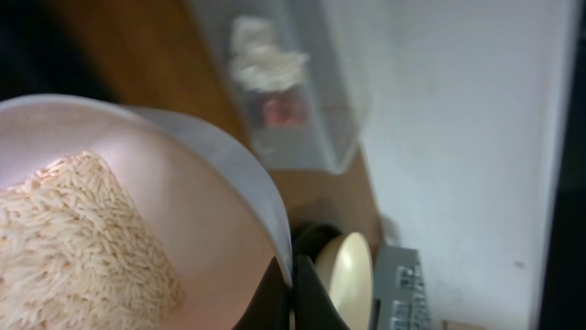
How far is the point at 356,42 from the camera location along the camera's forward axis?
0.58 metres

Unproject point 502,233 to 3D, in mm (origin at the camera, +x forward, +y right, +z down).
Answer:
(727, 515, 167)

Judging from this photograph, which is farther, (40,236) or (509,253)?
(509,253)

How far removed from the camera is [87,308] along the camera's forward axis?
124mm

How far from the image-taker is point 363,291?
1.783ft

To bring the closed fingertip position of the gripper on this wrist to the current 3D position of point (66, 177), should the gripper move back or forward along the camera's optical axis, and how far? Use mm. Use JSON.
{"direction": "forward", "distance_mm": 21}

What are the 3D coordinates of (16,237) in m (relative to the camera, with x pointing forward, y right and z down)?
(0.112, -0.106, 0.027)

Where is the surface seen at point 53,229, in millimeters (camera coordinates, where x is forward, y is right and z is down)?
(116, -95, 25)

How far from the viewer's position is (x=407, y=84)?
0.60 metres

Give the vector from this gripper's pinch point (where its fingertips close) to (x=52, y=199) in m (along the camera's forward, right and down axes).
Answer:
(0.020, -0.093, -0.021)

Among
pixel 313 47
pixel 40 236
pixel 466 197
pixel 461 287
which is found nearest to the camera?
pixel 40 236

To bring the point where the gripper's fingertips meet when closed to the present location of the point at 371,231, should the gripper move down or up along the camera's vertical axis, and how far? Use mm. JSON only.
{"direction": "down", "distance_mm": 133}

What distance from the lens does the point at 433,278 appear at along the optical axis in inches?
35.93

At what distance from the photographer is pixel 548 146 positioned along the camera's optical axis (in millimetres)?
574

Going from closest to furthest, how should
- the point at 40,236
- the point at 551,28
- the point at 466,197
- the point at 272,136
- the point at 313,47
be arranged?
the point at 40,236 < the point at 272,136 < the point at 313,47 < the point at 551,28 < the point at 466,197

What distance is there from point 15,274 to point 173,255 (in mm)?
57

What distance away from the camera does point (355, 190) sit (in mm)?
662

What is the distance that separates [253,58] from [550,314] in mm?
1083

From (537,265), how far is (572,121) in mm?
409

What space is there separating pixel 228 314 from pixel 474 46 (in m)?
0.59

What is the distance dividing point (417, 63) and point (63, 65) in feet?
1.83

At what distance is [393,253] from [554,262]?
0.39 meters

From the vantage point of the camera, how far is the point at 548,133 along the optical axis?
56.1cm

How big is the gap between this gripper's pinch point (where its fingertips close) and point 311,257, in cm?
36.2

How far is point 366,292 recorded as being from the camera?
54.4 cm

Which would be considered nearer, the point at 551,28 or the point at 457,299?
the point at 551,28

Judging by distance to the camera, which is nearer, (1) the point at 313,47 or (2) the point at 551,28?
(1) the point at 313,47
